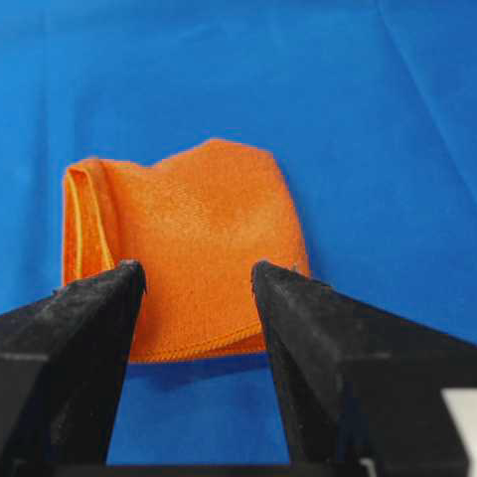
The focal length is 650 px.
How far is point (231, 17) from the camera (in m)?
0.54
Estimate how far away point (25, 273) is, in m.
0.39
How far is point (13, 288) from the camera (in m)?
0.39
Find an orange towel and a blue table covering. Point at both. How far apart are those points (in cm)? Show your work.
Orange towel: pixel (202, 214), depth ~ 39.2 cm
Blue table covering: pixel (387, 104), depth ~ 46.9 cm
Offset in the image plane ~ 15.8 cm
Depth offset = 46.9 - 39.2 = 7.7 cm
Straight-line distance = sqrt(offset in the image plane**2 + depth offset**2) = sqrt(15.8**2 + 7.7**2) = 17.6 cm
